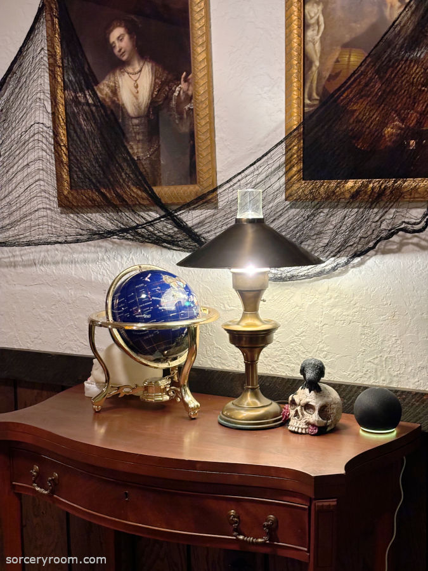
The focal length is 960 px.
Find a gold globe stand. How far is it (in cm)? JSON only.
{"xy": [172, 363], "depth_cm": 214.0}
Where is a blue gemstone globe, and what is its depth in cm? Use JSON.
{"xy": [153, 308], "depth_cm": 207.2}
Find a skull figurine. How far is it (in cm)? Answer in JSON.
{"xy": [314, 403], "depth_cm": 196.4}
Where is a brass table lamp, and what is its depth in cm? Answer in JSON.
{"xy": [249, 286], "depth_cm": 201.5}
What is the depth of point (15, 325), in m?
2.643
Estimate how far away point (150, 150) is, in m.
2.342
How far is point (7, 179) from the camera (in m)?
2.555
